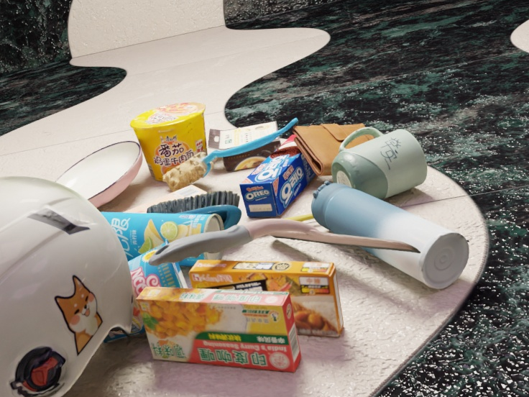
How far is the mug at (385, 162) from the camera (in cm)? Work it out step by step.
Edges: (331, 165), (427, 165)
Actual size parallel to the image plane ~ 13.3 cm
Apparent size = 427 - 331 = 96 px
Focal length ~ 660 px
Distance from the camera = focal length * actual size / apparent size = 660 * 13.3 / 96 = 91.4 cm
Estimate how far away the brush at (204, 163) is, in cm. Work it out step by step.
Edges: (168, 185), (296, 118)
Actual size parallel to the image plane ~ 23.4 cm
Apparent size = sqrt((296 - 168)**2 + (185 - 118)**2) = 144 px
Distance from the camera = focal length * actual size / apparent size = 660 * 23.4 / 144 = 107.2 cm
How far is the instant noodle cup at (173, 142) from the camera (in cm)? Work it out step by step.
Edges: (135, 135), (204, 105)
Actual size parallel to the image plane ~ 13.6 cm
Apparent size = sqrt((204 - 135)**2 + (135 - 105)**2) = 75 px
Distance from the camera = focal length * actual size / apparent size = 660 * 13.6 / 75 = 119.7 cm
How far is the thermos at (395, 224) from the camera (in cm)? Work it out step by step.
Edges: (312, 200), (465, 267)
Actual size parallel to the image plane ~ 19.6 cm
Apparent size = sqrt((465 - 312)**2 + (267 - 200)**2) = 167 px
Distance from the camera = focal length * actual size / apparent size = 660 * 19.6 / 167 = 77.5 cm
